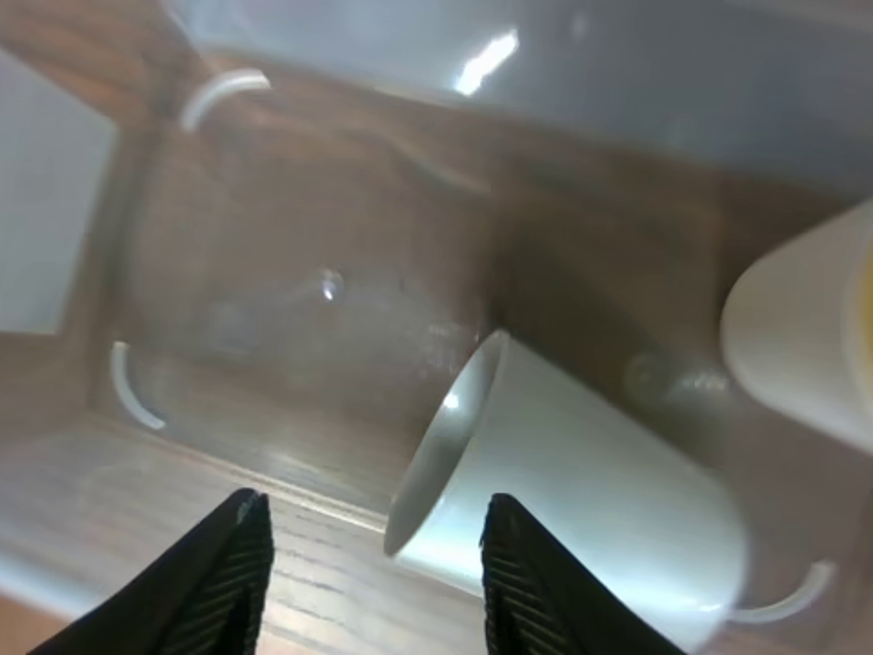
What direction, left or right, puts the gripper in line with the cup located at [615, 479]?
right
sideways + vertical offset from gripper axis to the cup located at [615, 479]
right: 0.063 m, down: 0.027 m
